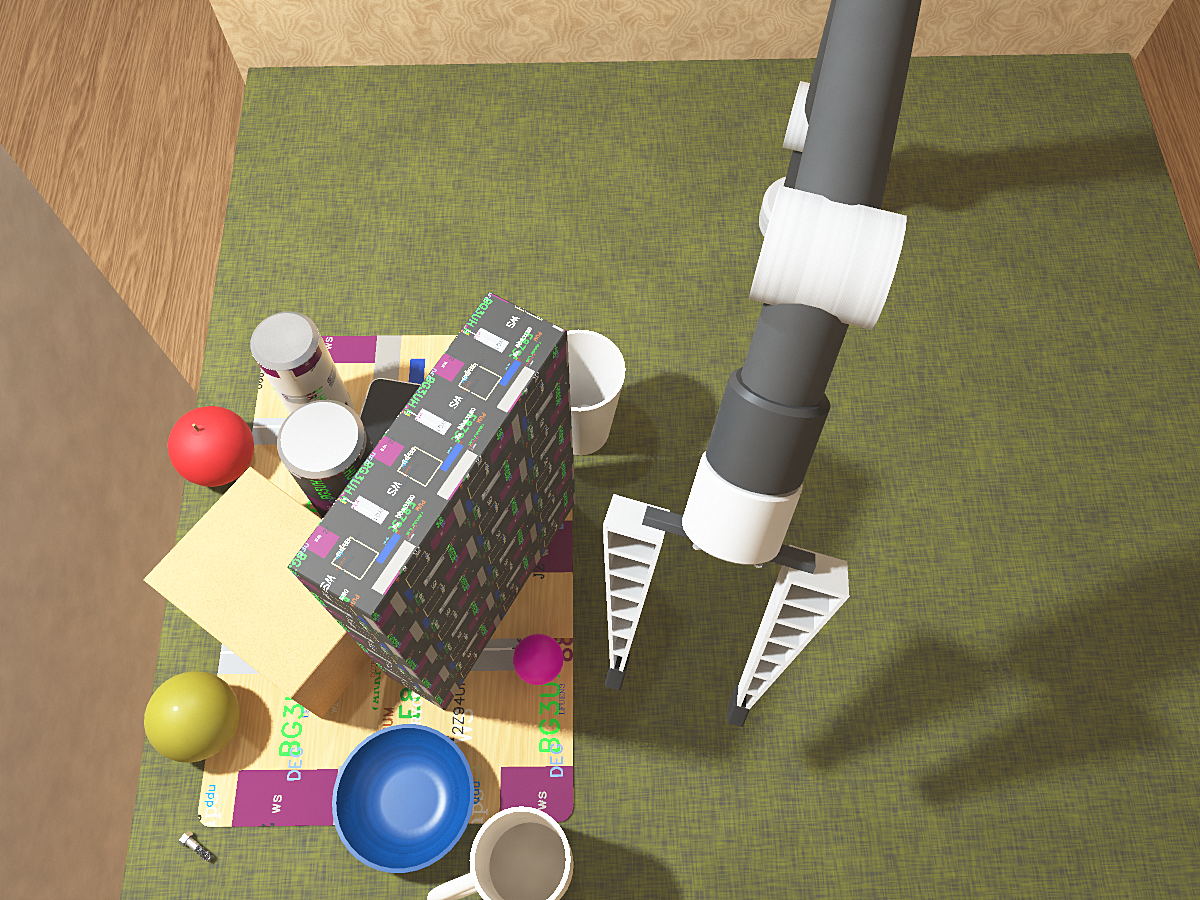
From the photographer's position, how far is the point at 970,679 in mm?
807

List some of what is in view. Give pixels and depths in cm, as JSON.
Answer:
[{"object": "ball", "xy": [538, 659], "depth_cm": 77.0}]

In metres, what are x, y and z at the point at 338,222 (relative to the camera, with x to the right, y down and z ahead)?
(-0.258, -0.224, 0.988)

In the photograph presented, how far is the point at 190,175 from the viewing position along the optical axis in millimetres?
2177

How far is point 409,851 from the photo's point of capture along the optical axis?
74.0cm

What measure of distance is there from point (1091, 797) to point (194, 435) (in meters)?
0.764

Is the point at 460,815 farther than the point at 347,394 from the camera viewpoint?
No

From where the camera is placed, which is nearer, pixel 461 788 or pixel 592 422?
pixel 461 788

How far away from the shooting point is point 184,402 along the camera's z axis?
5.664 ft

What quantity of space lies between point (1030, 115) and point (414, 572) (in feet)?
2.786

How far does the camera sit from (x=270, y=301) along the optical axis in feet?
3.116

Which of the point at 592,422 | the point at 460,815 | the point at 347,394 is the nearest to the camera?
the point at 460,815

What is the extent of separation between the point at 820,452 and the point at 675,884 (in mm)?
378

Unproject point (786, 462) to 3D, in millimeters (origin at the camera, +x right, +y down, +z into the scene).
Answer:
(94, 6, 507)

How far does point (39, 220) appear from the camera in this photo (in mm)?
1275

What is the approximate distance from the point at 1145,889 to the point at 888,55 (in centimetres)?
63.5

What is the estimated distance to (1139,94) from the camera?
1061 mm

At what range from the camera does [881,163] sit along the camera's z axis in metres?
0.478
